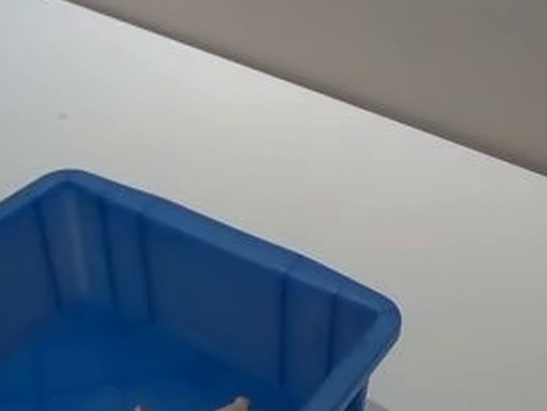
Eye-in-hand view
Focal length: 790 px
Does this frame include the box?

Yes.

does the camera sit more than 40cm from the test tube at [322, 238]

Test tube not found.

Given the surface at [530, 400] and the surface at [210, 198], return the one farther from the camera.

surface at [210, 198]

